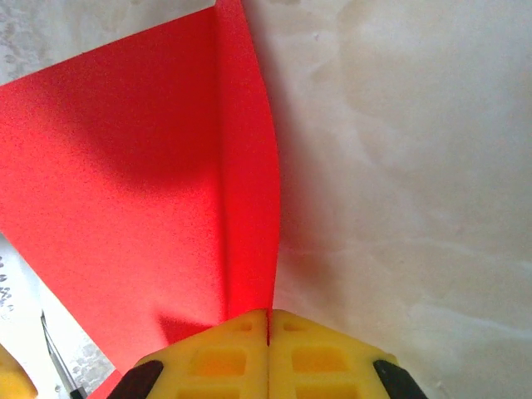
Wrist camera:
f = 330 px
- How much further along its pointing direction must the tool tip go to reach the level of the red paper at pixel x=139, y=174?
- 2.8 centimeters
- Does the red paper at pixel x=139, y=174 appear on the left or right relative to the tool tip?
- left
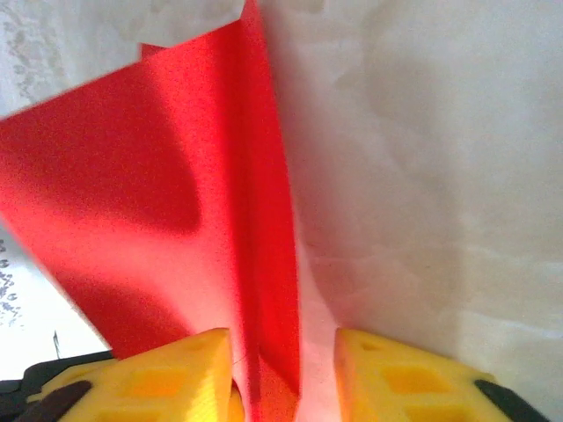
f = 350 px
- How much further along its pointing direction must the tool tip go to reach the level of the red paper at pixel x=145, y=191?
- 2.3 centimeters
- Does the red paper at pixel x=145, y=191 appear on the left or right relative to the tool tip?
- left
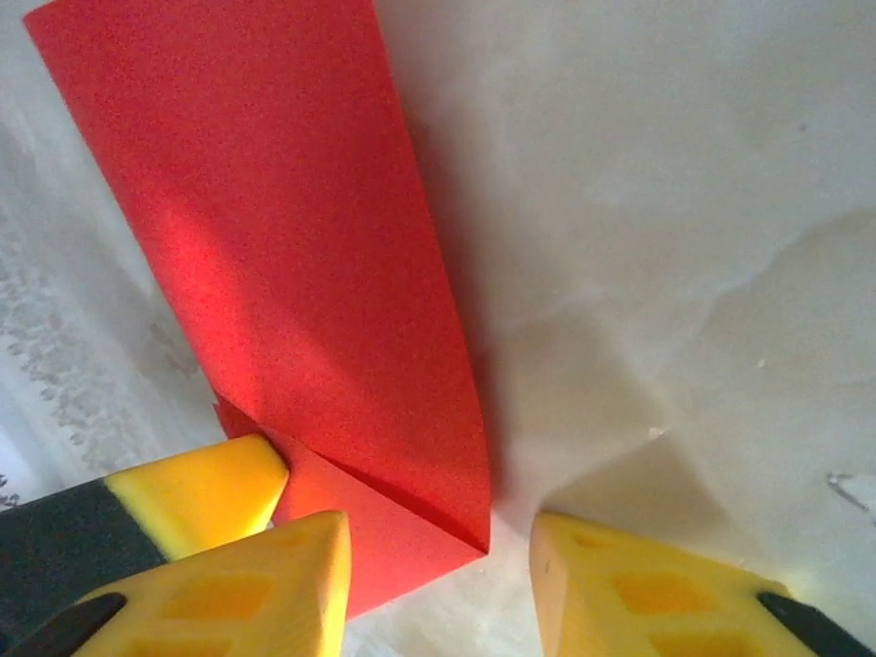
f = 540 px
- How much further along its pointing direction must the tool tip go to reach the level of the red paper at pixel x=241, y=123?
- 2.1 centimeters
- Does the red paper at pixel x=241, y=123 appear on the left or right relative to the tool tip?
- left
